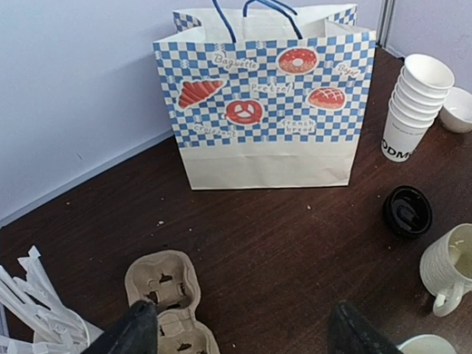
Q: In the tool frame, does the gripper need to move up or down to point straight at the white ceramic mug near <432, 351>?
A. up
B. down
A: B. down
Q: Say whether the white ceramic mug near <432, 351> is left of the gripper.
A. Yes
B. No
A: B. No
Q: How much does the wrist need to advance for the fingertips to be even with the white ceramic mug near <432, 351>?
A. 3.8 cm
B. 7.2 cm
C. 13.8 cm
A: B. 7.2 cm
